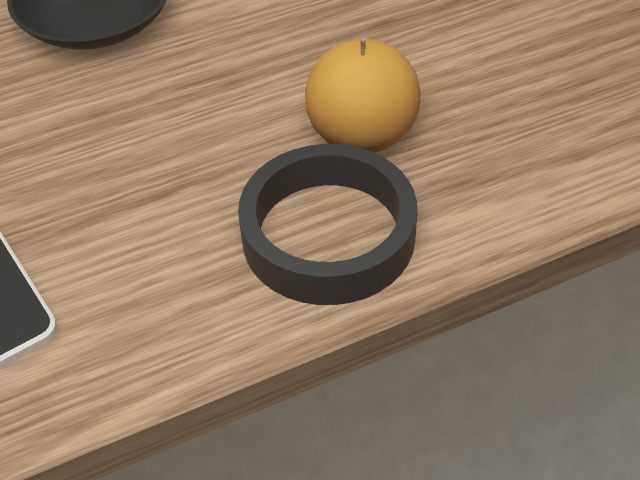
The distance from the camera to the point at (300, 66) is 61.0 cm.
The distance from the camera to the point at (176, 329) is 47.8 cm.
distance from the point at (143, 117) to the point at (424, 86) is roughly 17.7 cm
